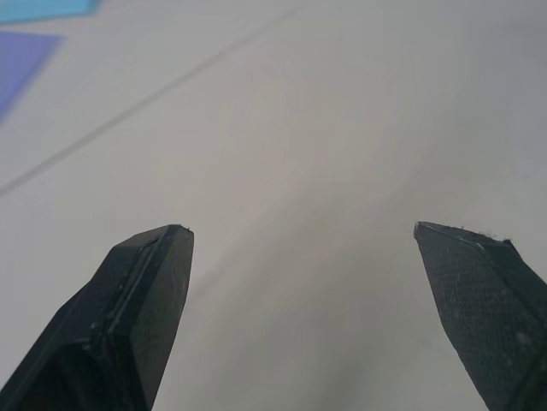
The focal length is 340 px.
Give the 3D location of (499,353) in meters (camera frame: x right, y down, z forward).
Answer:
(0.043, 0.029, 0.064)

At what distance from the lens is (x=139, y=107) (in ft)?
0.826

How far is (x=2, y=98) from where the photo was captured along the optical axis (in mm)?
268

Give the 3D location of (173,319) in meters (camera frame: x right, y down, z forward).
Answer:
(-0.024, 0.027, 0.079)

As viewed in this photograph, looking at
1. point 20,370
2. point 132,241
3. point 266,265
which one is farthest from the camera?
point 266,265

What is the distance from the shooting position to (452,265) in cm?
8.1

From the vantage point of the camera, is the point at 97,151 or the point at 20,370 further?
the point at 97,151

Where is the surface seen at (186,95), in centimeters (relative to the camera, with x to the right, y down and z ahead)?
(-6.7, -8.4, 25.7)

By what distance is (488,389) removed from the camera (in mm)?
68

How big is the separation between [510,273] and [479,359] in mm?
21

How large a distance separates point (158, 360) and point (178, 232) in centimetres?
3.0

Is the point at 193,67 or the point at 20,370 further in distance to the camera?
the point at 193,67

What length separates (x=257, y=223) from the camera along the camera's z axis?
0.184 m

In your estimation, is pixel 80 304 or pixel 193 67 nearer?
pixel 80 304

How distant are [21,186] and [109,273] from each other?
0.676ft

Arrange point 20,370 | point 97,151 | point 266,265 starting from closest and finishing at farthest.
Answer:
point 20,370
point 266,265
point 97,151

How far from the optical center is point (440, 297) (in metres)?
0.088

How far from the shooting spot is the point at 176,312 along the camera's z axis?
8.3 cm

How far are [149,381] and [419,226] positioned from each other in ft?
0.257

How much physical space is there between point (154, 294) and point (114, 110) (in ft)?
0.744

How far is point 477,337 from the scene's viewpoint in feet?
0.233

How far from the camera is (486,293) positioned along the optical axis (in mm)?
67

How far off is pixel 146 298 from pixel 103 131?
215 mm
